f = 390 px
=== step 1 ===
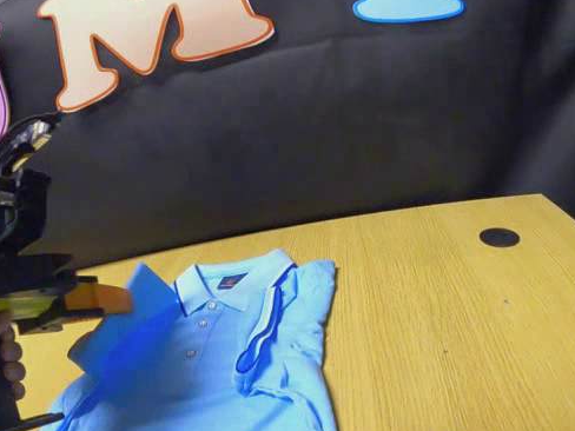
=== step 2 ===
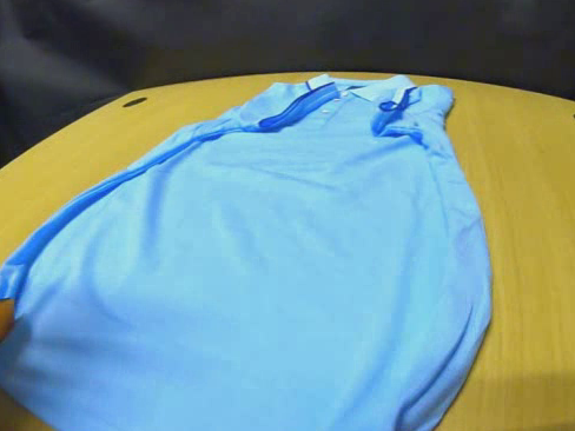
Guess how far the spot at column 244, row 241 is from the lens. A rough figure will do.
About 25 cm
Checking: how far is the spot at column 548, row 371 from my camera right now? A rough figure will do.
About 13 cm
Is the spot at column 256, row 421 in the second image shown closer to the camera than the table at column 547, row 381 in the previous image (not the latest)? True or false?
True
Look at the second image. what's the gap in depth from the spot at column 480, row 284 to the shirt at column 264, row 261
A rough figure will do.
About 5 cm
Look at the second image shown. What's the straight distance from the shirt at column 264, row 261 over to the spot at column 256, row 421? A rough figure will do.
About 11 cm
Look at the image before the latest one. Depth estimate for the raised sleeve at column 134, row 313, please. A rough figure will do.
About 38 cm
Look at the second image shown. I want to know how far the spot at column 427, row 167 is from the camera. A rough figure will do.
About 30 cm
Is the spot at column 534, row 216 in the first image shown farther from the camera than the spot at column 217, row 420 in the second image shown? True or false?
True
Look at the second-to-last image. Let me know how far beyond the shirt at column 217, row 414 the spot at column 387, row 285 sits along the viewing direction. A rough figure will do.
About 12 cm
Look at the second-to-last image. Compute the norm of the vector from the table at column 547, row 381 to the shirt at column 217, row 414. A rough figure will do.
About 27 cm
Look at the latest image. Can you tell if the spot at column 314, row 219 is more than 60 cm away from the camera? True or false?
False
